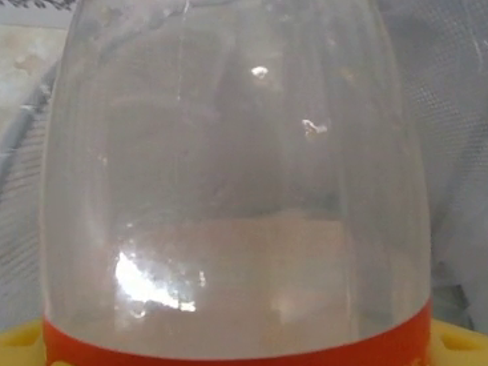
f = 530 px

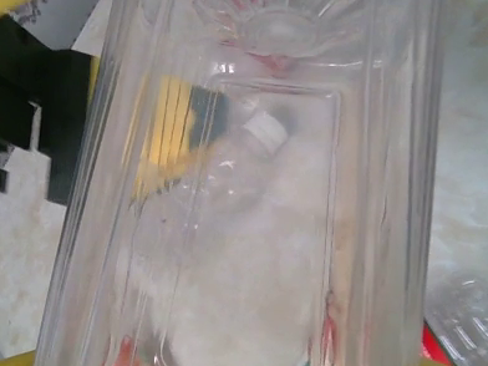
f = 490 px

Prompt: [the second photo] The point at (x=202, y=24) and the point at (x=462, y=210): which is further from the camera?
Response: point at (x=462, y=210)

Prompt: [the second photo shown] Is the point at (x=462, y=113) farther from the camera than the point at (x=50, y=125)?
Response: yes

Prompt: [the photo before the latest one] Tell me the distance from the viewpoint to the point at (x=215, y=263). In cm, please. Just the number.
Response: 6.0

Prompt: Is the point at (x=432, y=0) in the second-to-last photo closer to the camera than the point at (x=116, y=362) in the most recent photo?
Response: no

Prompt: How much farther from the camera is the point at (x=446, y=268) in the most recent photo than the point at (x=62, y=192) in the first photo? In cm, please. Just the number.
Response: 25.1

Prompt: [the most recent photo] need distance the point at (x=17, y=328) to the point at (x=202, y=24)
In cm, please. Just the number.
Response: 52.2

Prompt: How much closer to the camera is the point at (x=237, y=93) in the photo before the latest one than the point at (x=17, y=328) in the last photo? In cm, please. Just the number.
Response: 44.5

